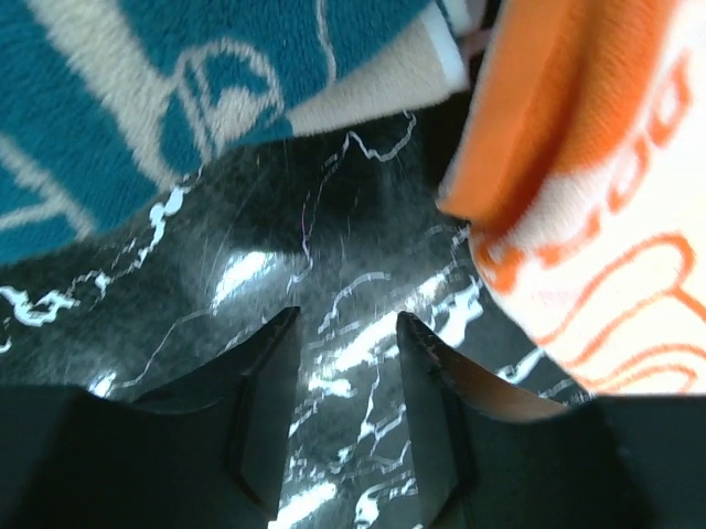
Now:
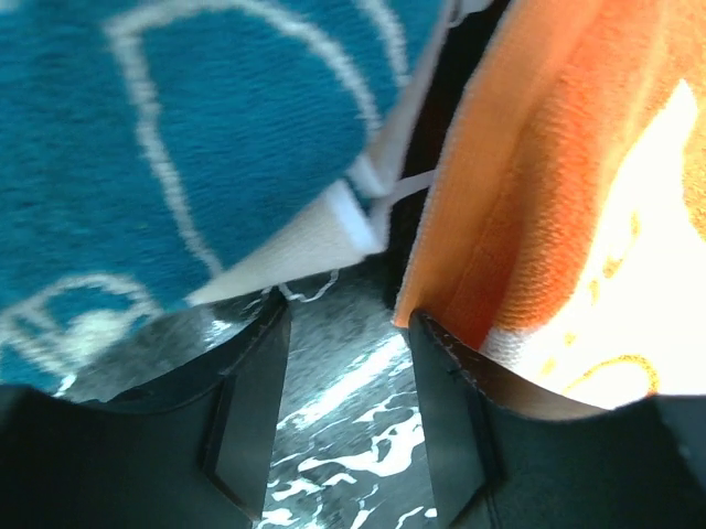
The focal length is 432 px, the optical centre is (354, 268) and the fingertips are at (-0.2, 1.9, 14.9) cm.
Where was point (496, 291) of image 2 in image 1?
[556, 132]
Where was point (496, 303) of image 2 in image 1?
[555, 146]
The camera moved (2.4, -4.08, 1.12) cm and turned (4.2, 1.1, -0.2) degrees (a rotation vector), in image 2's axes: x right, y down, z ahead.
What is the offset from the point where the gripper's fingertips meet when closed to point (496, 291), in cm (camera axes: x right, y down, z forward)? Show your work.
In image 1: (556, 132)
Lens distortion: small
Without the rotation = (556, 132) rotated by (-4.2, -1.1, 0.2) degrees = (543, 168)
Shift in y = 168 - 291 = -123 px
Pixels from centre = 168 - 268 = -100 px
Depth = (focal length * move down - pixels from centre * move ahead) / shift = (432 * (-4.08) - (-100) * 1.12) / (-123) = (-1762.56 - (-112)) / (-123) = -1650.56 / (-123) = 13.4 cm
Right of the camera = (x - centre x) * depth / focal length = (496 - 354) * 13.4 / 432 = 4.4 cm
Down from the camera = (y - centre y) * depth / focal length = (291 - 268) * 13.4 / 432 = 0.7 cm
From the fingertips = (right, down, depth) - fingertips = (4.4, 0.7, 13.4) - (-0.2, 1.9, 14.9) = (4.6, -1.2, -1.5) cm
Between the fingers? no
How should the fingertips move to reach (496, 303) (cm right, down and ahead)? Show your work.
In image 1: (555, 146)
Lens distortion: small
Without the rotation = (555, 146) rotated by (-4.2, -1.1, 0.2) degrees = (542, 181)
Shift in y = 181 - 303 = -122 px
Pixels from centre = 181 - 268 = -87 px
Depth = (focal length * move down - pixels from centre * move ahead) / shift = (432 * (-4.08) - (-87) * 1.12) / (-122) = (-1762.56 - (-97.44)) / (-122) = -1665.12 / (-122) = 13.6 cm
Right of the camera = (x - centre x) * depth / focal length = (496 - 354) * 13.6 / 432 = 4.5 cm
Down from the camera = (y - centre y) * depth / focal length = (303 - 268) * 13.6 / 432 = 1.1 cm
From the fingertips = (right, down, depth) - fingertips = (4.5, 1.1, 13.6) - (-0.2, 1.9, 14.9) = (4.7, -0.8, -1.3) cm
Between the fingers? maybe
